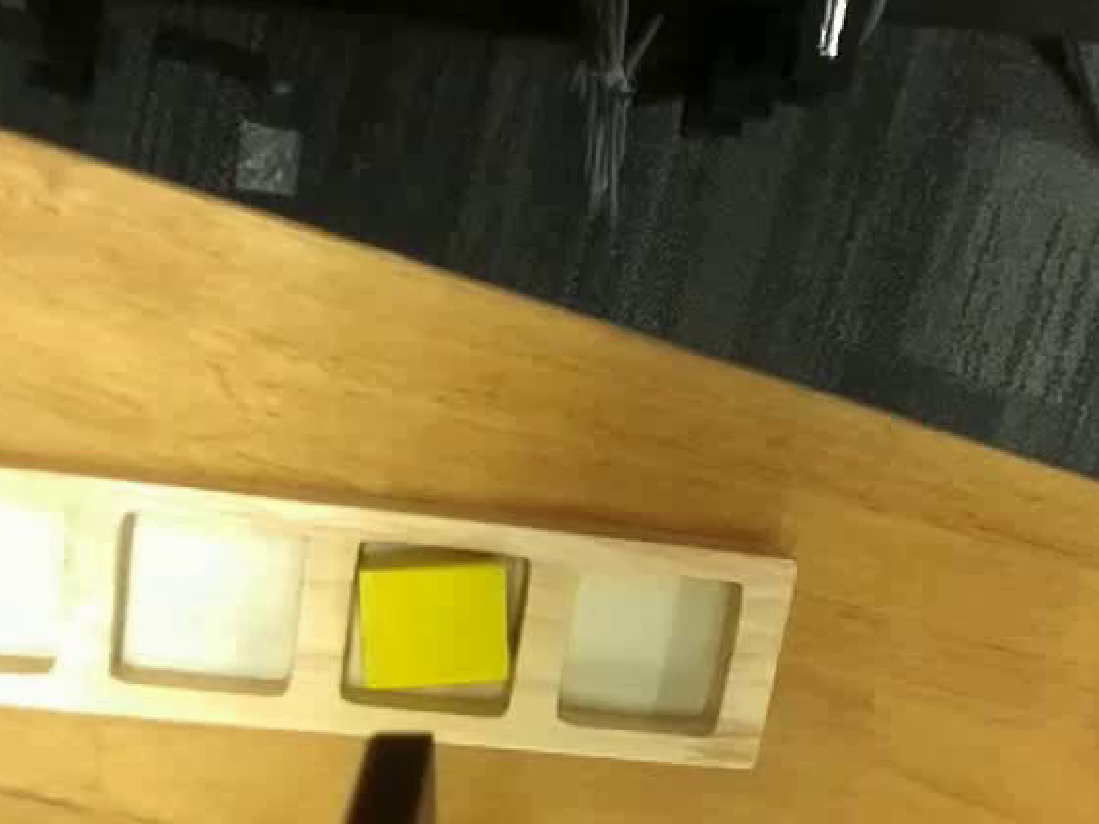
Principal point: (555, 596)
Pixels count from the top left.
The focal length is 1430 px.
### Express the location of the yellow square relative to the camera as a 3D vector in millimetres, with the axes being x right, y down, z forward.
(-27, 2, 316)

